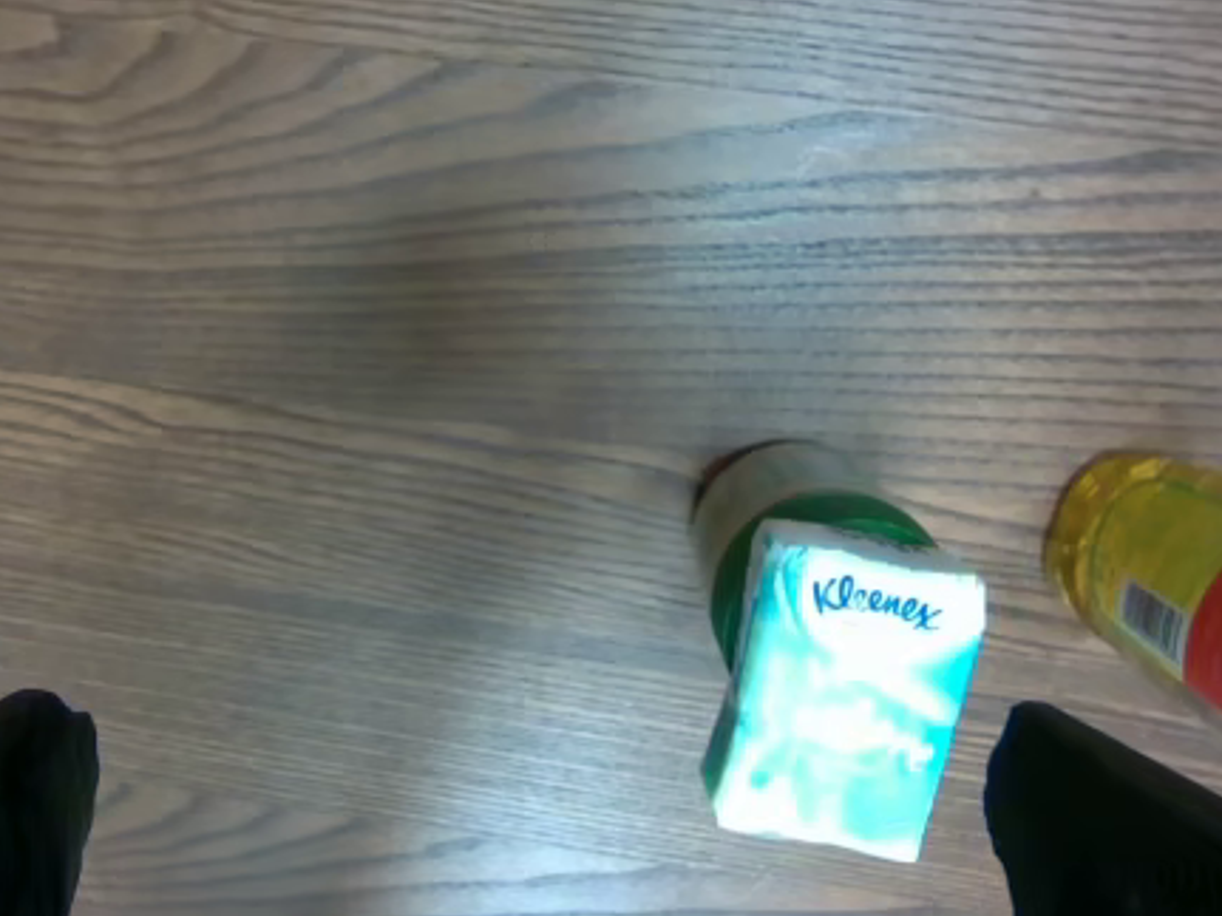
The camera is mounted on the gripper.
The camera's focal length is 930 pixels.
Prompt: Confirm or deny: the Kleenex pack at (860,633) is wider than 40 millimeters.
Response: Yep.

Prompt: Give me the longest visible dimension of the Kleenex pack at (860,633).
Response: 77 millimeters.

